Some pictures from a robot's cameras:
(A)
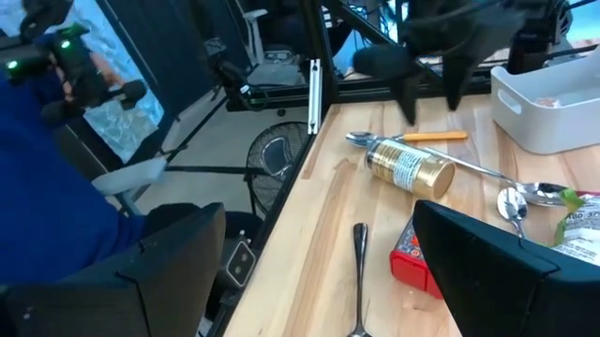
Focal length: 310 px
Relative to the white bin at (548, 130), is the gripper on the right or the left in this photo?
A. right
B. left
B
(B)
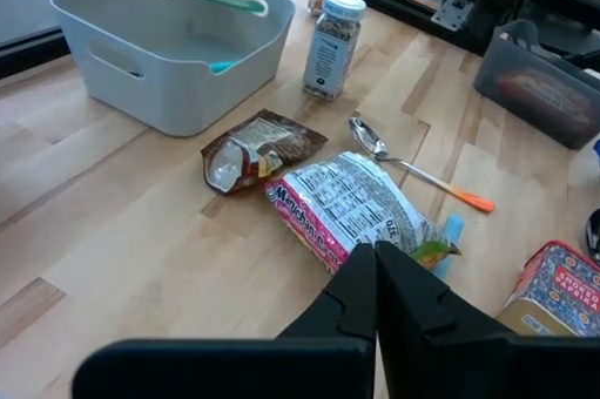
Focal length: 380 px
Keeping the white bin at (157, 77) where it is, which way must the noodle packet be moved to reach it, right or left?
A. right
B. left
B
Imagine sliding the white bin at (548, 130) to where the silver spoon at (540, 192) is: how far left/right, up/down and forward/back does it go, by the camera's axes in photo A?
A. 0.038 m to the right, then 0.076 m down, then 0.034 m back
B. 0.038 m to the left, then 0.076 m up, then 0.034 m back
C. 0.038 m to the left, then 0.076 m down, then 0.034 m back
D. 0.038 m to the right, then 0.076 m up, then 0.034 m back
C
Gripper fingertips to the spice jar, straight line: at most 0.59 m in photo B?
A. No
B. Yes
B
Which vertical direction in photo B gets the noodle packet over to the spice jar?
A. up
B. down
A
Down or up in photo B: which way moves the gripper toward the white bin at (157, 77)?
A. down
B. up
B
